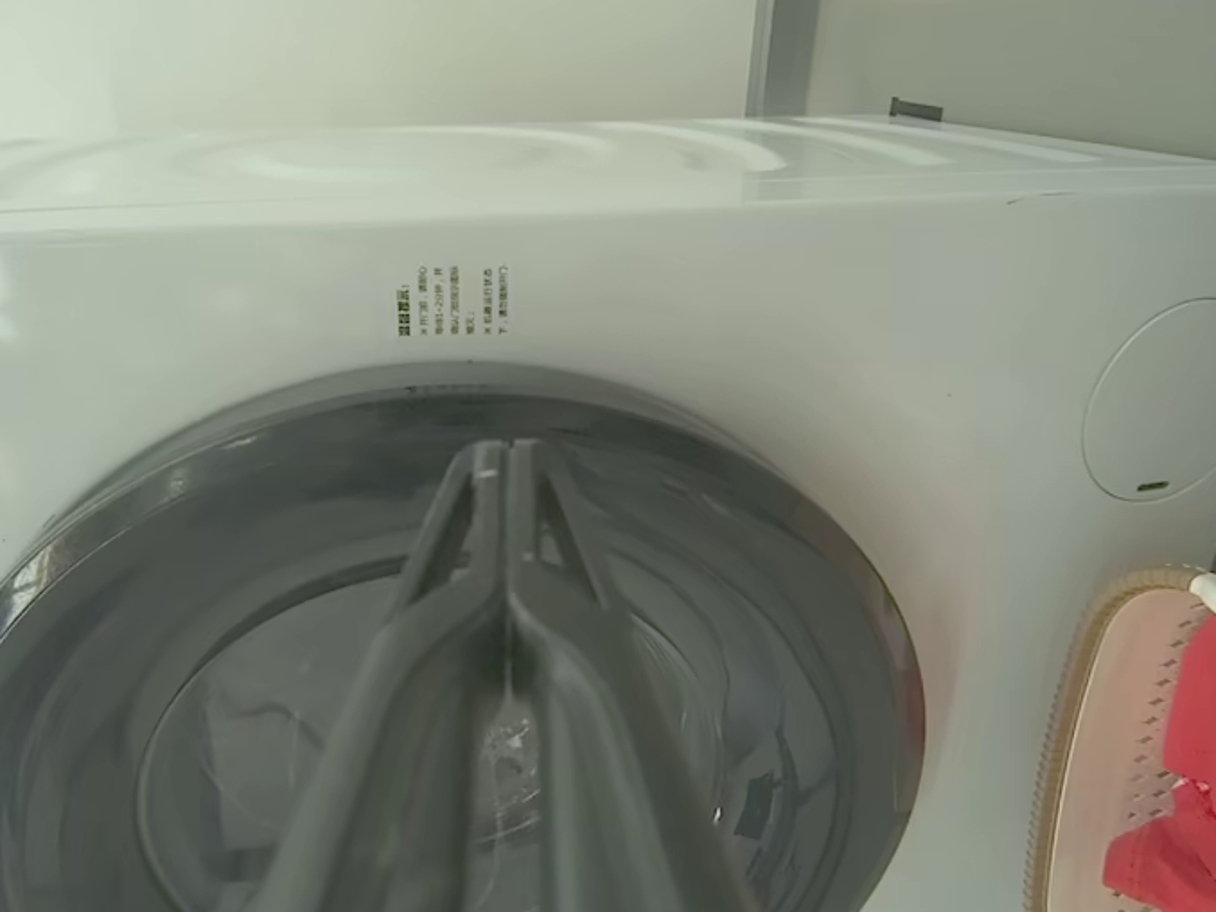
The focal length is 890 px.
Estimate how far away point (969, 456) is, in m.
0.445
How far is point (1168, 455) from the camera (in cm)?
46.5
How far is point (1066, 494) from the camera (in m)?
0.463
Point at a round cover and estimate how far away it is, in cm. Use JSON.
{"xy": [1173, 401], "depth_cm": 45.3}
